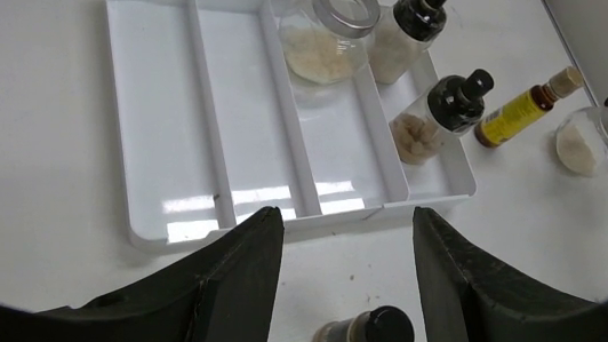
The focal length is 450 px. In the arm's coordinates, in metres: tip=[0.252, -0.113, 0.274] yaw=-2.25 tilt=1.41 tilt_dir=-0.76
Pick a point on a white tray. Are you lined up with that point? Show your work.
White tray: at (228, 137)
Spot straight below the gripper: (205, 328)
Gap right in the image ≈ -0.008 m, after correcting for the viewing angle (in raw pixels, the point is right of the landing spot)
Gap up in the image ≈ 0.176 m
Image right, in the arm's axes = (cos(yaw), sin(yaw)) = (cos(-2.25), sin(-2.25)) = (-0.628, -0.778)
Image up, in the arm's axes = (-sin(yaw), cos(yaw)) = (0.778, -0.628)
Move = gap right × image right + gap up × image up = -0.008 × (-0.628, -0.778) + 0.176 × (0.778, -0.628) = (0.142, -0.104) m
New position = tip + move = (0.252, -0.113) + (0.142, -0.104) = (0.394, -0.217) m
Distance to move = √(0.142² + (-0.104)²) = 0.176 m
Lined up (within 0.02 m)? 0.176 ≥ 0.02, so no
